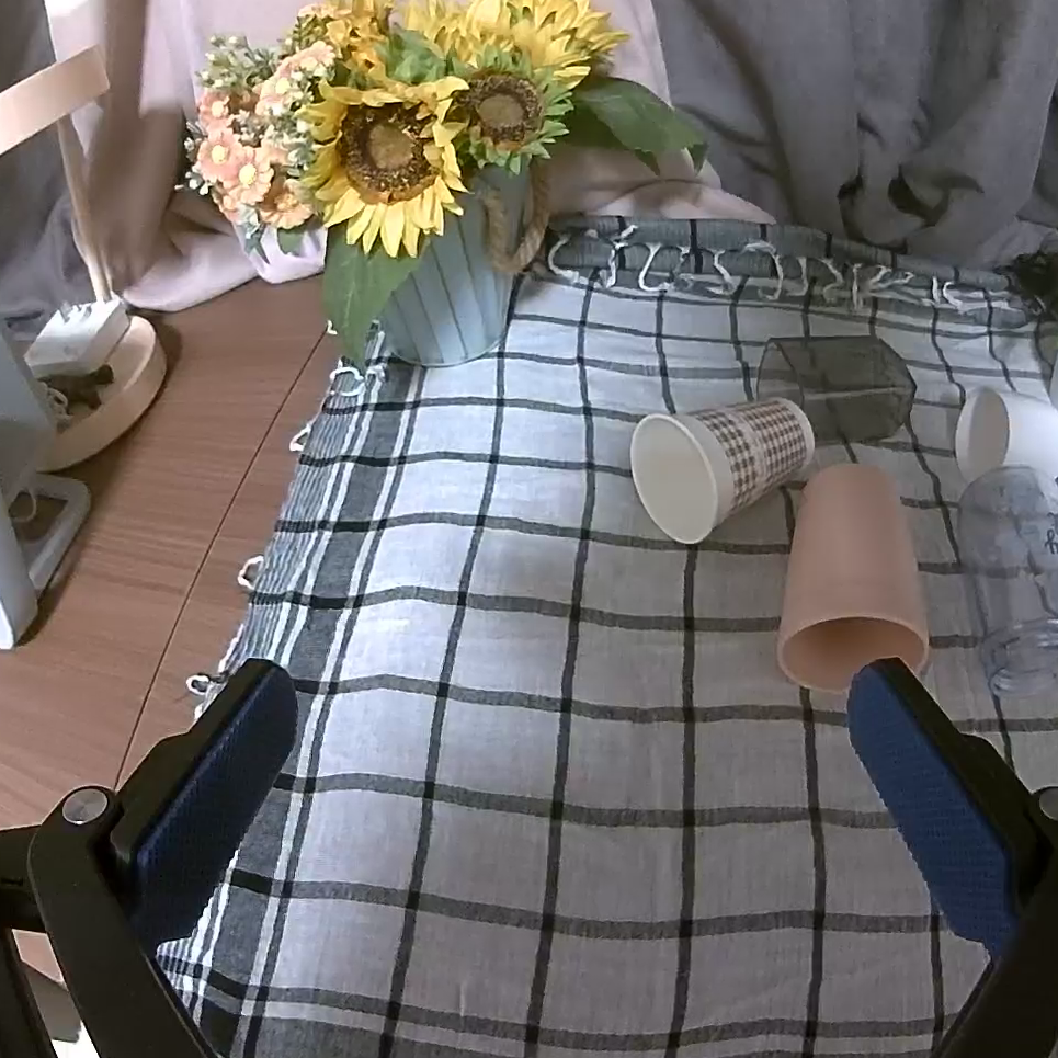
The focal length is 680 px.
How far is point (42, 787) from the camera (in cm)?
26.4
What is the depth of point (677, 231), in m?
0.556
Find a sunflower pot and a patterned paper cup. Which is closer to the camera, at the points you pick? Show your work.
Sunflower pot: pixel (450, 288), depth ≈ 44.0 cm
Patterned paper cup: pixel (724, 458), depth ≈ 34.6 cm
Compare the depths: 34.6 < 44.0
Closer to the camera: patterned paper cup
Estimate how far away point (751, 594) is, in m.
0.359
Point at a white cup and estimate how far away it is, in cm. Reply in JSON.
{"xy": [1011, 431], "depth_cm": 36.4}
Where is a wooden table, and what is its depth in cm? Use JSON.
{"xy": [121, 584], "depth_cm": 36.4}
